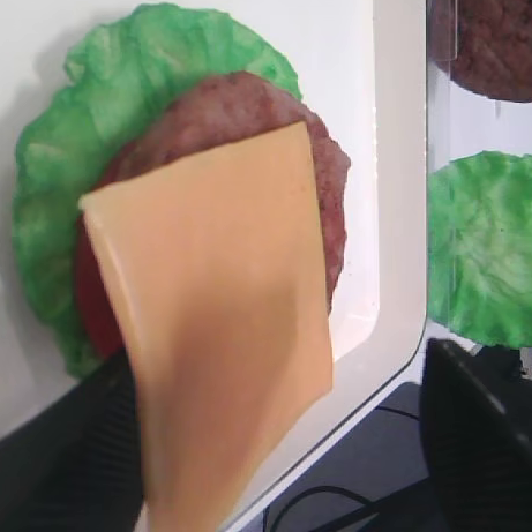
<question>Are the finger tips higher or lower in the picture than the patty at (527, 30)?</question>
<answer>The finger tips are lower in the picture.</answer>
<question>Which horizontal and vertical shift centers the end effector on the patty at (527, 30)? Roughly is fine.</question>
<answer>Slide 0.12 m to the right and 0.06 m up.</answer>
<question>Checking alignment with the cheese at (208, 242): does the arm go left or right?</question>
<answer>Looks like left.</answer>
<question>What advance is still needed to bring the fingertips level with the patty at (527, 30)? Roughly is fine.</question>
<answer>0.20 m more.</answer>
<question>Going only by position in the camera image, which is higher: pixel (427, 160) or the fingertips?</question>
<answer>Pixel (427, 160) is higher in the camera image.</answer>
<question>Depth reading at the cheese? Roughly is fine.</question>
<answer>The camera is 0.12 m from the cheese.</answer>
